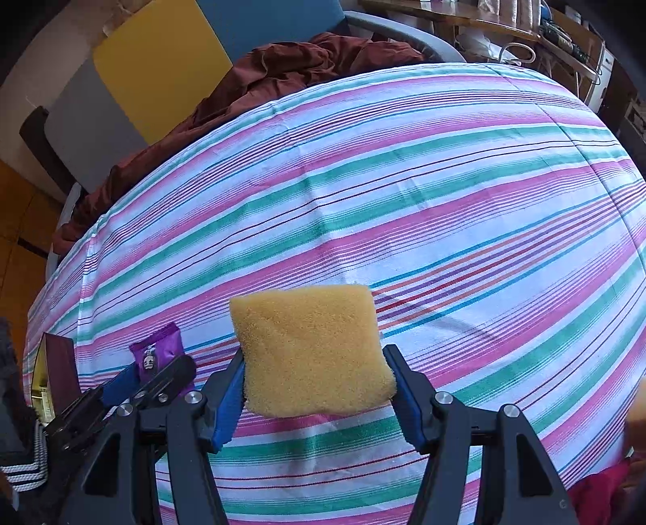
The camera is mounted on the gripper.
estimated 3D distance, the spot at pixel [270, 408] to the packet at [158, 353] (millimeters): 109
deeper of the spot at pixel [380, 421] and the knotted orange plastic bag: No knotted orange plastic bag in this image.
the spot at pixel [480, 201] depth estimate (millimeters): 146
